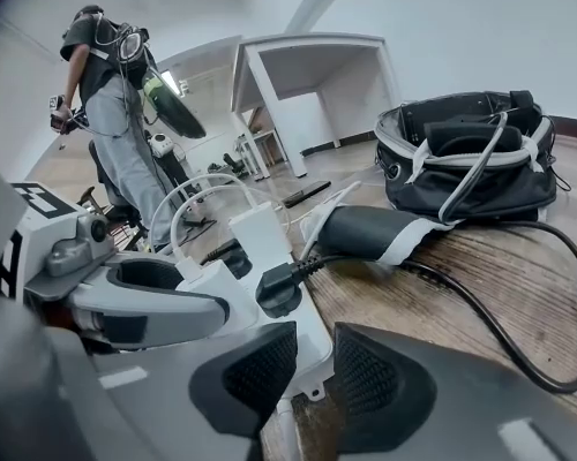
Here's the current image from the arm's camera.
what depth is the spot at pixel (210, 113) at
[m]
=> 4.899
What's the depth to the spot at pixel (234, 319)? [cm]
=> 12.6
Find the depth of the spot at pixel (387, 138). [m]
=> 0.222
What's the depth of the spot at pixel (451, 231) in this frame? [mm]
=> 149
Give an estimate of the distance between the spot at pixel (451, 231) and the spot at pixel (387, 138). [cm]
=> 16.5
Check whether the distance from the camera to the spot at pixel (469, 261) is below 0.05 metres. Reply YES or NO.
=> NO
